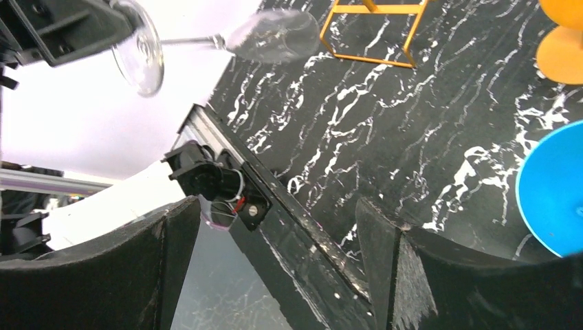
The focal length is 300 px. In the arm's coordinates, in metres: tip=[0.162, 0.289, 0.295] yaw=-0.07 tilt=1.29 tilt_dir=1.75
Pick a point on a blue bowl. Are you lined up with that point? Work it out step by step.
Blue bowl: pixel (549, 180)
Spot straight below the gripper: (437, 238)
Offset right in the image ≈ 0.112 m
Offset up in the image ≈ 0.027 m
Image right, in the arm's axes = (cos(yaw), sin(yaw)) = (cos(-0.07), sin(-0.07)) = (0.998, -0.070)
Image up, in the arm's axes = (-sin(yaw), cos(yaw)) = (0.070, 0.998)
Move = offset right × image right + offset up × image up = 0.112 × (0.998, -0.070) + 0.027 × (0.070, 0.998) = (0.114, 0.019) m
New position = tip + move = (0.162, 0.289) + (0.114, 0.019) = (0.276, 0.308) m
Length of the move = √(0.114² + 0.019²) = 0.116 m
Lined up (within 0.02 m)? 0.116 ≥ 0.02, so no
